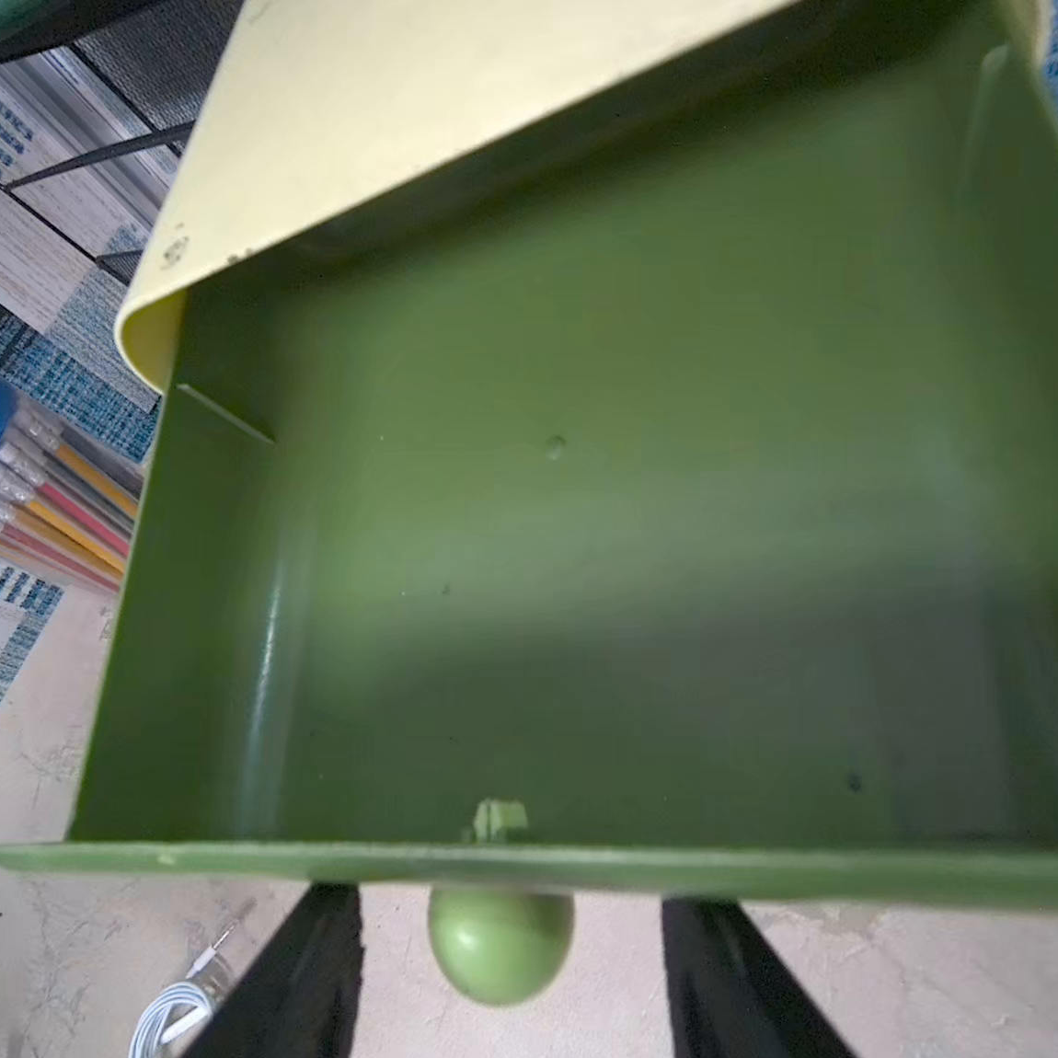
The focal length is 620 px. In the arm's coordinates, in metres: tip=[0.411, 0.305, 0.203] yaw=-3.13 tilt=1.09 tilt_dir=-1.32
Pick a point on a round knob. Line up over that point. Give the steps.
Round knob: pixel (499, 946)
Where the gripper would land: (517, 900)
Error right in the picture ≈ -0.004 m
Error up in the picture ≈ -0.006 m
Picture right, in the arm's axes = (cos(yaw), sin(yaw)) = (cos(-3.13), sin(-3.13)) = (-1.000, -0.012)
Picture up, in the arm's axes = (-sin(yaw), cos(yaw)) = (0.012, -1.000)
Move = error right × picture right + error up × picture up = -0.004 × (-1.000, -0.012) + (-0.006) × (0.012, -1.000) = (0.004, 0.006) m
Goal = tip + move = (0.411, 0.305) + (0.004, 0.006) = (0.415, 0.311) m
Distance to move = √(0.004² + 0.006²) = 0.007 m
Lined up before moving (within 0.02 m)? 0.007 < 0.02, so yes
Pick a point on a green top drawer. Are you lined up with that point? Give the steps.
Green top drawer: pixel (692, 525)
Where the gripper would land: (517, 900)
Error right in the picture ≈ 0.034 m
Error up in the picture ≈ 0.064 m
Picture right, in the arm's axes = (cos(yaw), sin(yaw)) = (cos(-3.13), sin(-3.13)) = (-1.000, -0.012)
Picture up, in the arm's axes = (-sin(yaw), cos(yaw)) = (0.012, -1.000)
Move = error right × picture right + error up × picture up = 0.034 × (-1.000, -0.012) + 0.064 × (0.012, -1.000) = (-0.033, -0.064) m
Goal = tip + move = (0.411, 0.305) + (-0.033, -0.064) = (0.378, 0.241) m
Distance to move = √((-0.033)² + (-0.064)²) = 0.072 m
Lined up (within 0.02 m)? 0.072 ≥ 0.02, so no
